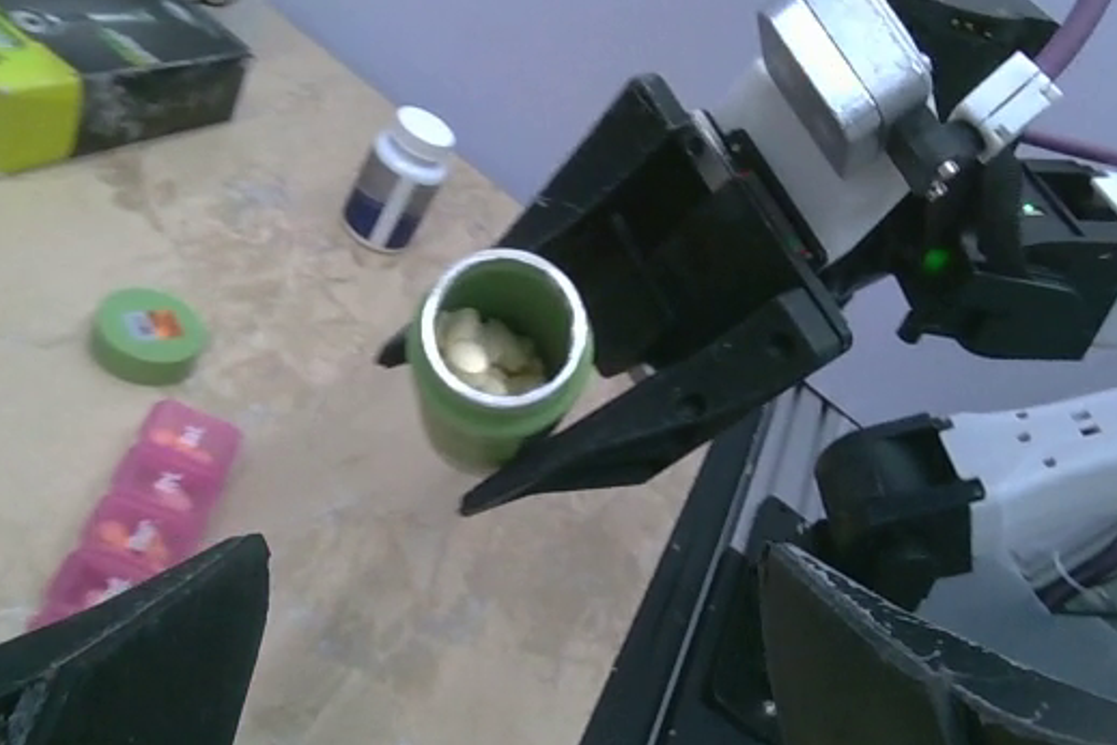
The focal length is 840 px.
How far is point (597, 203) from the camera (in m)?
0.259
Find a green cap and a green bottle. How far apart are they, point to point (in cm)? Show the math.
Green cap: at (147, 334), depth ≈ 39.8 cm
Green bottle: at (478, 431), depth ≈ 22.1 cm
Gap across the image ≈ 18.1 cm
Depth gap = 39.8 - 22.1 = 17.7 cm
Distance = sqrt(gap across the image^2 + depth gap^2) = sqrt(18.1^2 + 17.7^2) = 25.3 cm
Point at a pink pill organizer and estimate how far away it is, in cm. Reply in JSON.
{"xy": [147, 524], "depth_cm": 33.4}
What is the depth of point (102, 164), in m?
0.482
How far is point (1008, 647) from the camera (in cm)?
65.2
